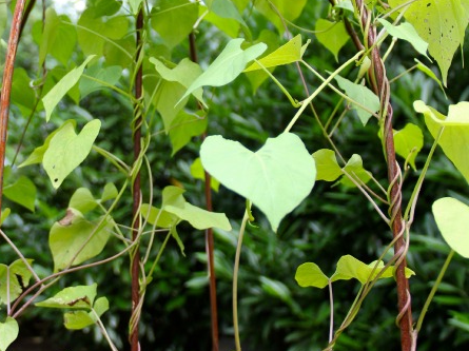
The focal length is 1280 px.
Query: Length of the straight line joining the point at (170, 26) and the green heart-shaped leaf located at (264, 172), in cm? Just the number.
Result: 68
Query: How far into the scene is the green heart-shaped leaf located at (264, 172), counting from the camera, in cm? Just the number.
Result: 102
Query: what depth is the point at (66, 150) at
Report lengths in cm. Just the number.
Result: 129
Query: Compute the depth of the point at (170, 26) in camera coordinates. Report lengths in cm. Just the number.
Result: 169
